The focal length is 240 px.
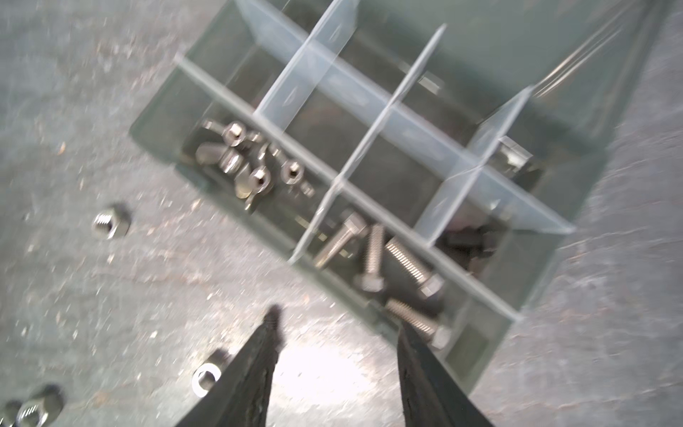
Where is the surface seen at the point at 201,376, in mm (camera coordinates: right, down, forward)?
(-111, 133, 197)

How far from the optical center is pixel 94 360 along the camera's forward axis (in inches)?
8.31

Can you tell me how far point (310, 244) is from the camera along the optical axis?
211 millimetres

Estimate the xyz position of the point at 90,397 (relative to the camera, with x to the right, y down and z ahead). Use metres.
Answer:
(-0.214, 0.158, 0.208)

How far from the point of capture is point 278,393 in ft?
0.672

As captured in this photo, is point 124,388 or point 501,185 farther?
point 124,388

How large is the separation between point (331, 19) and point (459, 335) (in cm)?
25.2

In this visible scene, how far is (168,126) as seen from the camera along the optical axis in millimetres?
200

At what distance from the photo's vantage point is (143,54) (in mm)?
236

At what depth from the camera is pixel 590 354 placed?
0.203m

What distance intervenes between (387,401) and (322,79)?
0.262 metres

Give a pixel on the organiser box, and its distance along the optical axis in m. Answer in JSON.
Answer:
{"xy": [158, 118], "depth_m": 0.190}

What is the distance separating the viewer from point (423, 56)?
6.58 inches

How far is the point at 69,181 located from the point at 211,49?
18.3 centimetres

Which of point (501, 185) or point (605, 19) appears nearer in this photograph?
point (501, 185)

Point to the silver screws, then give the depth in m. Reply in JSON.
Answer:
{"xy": [406, 259], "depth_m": 0.196}

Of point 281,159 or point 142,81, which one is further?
point 142,81

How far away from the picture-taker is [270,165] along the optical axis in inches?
8.71

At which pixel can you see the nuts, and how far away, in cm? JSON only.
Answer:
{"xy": [260, 179], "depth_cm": 20.7}

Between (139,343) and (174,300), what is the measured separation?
0.046 metres
